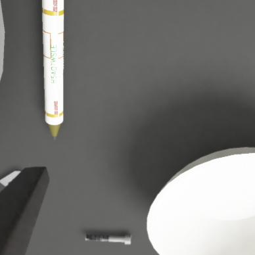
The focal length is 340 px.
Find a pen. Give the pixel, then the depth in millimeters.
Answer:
[53,45], 180 millimeters

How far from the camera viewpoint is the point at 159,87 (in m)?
0.200

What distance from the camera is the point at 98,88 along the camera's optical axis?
0.670 ft

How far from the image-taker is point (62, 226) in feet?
0.925

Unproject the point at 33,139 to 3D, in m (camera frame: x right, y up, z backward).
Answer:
(-0.061, -0.008, -0.231)

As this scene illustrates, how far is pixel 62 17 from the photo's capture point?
0.574 feet

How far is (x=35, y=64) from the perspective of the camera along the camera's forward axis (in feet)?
0.653

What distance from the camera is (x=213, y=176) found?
0.759 ft

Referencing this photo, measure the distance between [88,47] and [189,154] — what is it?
9.6 cm

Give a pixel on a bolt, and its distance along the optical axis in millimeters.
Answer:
(109, 238), 278 millimeters

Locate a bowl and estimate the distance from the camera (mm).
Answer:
(243, 214), 252 mm

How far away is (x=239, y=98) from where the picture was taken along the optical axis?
198mm

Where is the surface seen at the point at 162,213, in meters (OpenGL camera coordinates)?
(0.024, -0.059, -0.230)

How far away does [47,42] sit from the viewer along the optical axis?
0.180 meters
